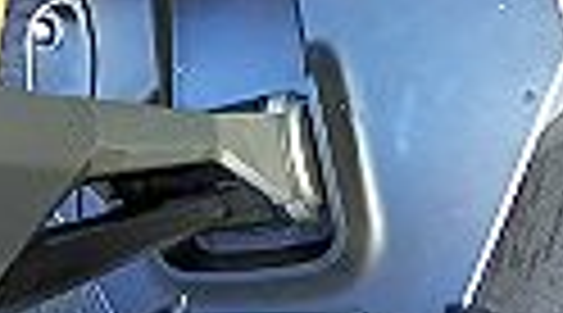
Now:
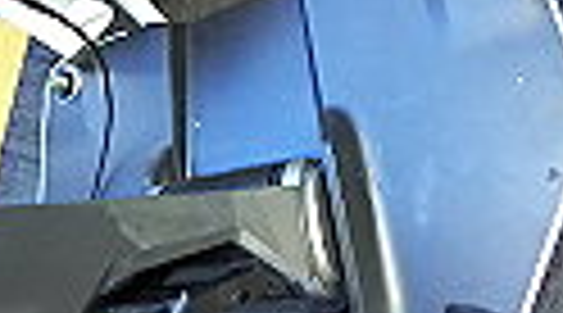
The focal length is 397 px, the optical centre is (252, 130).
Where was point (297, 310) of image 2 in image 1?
[283, 238]
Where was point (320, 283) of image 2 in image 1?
[301, 204]
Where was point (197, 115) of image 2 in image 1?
[182, 60]
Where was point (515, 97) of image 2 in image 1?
[494, 24]
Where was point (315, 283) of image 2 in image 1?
[297, 204]
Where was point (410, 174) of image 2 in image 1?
[391, 104]
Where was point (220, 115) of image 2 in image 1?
[205, 57]
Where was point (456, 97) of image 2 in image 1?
[437, 26]
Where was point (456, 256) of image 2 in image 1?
[433, 179]
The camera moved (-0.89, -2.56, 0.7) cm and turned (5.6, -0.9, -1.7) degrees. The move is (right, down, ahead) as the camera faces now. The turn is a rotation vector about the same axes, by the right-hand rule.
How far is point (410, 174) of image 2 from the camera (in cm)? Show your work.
In image 1: (391, 104)
Lens distortion: small
Without the rotation = (391, 104) rotated by (-5.6, 0.9, 1.7) degrees = (398, 147)
Parallax in y = 147 − 174 = -27 px
Pixels from centre = 147 − 130 = 17 px
Depth = (focal length × move down − pixels from centre × move ahead) ÷ parallax = (397 × (-2.56) − 17 × 0.7) ÷ (-27) = (-1016.32 − 11.9) ÷ (-27) = -1028.22 ÷ (-27) = 38.1 cm
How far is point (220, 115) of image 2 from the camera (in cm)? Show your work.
In image 1: (205, 57)
Lens distortion: small
Without the rotation = (205, 57) rotated by (-5.6, 0.9, 1.7) degrees = (213, 95)
Parallax in y = 95 − 115 = -20 px
Pixels from centre = 95 − 130 = -35 px
Depth = (focal length × move down − pixels from centre × move ahead) ÷ parallax = (397 × (-2.56) − (-35) × 0.7) ÷ (-20) = (-1016.32 − (-24.5)) ÷ (-20) = -991.82 ÷ (-20) = 49.6 cm
